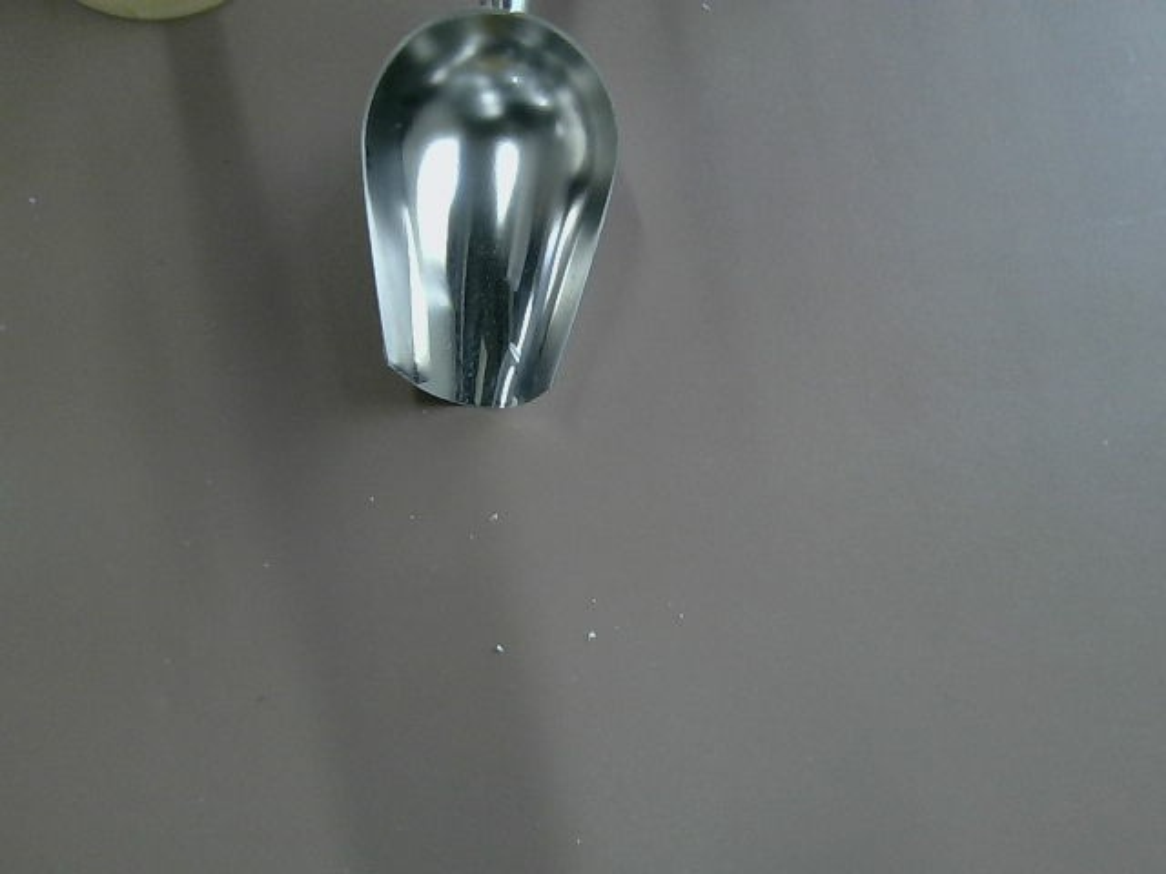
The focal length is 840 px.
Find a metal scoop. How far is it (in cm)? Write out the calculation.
Location: (487, 203)
Opposite edges: (365, 203), (609, 203)
Size in the image = 609 - 365 = 244 px
Physical size ≈ 9.3 cm
Distance from the camera = focal length × physical size / size in the image = 840 × 9.3 / 244 = 32.0 cm
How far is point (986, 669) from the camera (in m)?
0.34
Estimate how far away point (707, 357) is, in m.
0.35
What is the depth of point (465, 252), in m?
0.33
